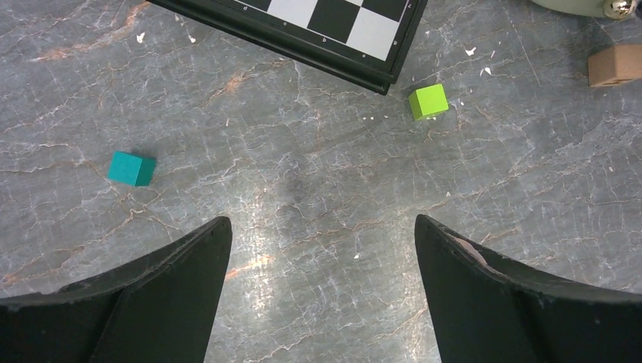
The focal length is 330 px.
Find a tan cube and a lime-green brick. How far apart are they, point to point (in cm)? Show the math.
Tan cube: at (616, 63), depth ≈ 29.4 cm
Lime-green brick: at (428, 102), depth ≈ 29.1 cm
Offset in the image plane ≈ 17.6 cm
Depth offset = 29.4 − 29.1 = 0.3 cm
Distance = √(offset in the image plane² + depth offset²) = √(17.6² + 0.3²) = 17.6 cm
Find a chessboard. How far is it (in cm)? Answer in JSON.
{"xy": [346, 35], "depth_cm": 27.4}
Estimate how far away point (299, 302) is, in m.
0.307
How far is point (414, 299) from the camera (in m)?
0.312
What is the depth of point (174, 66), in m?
0.305
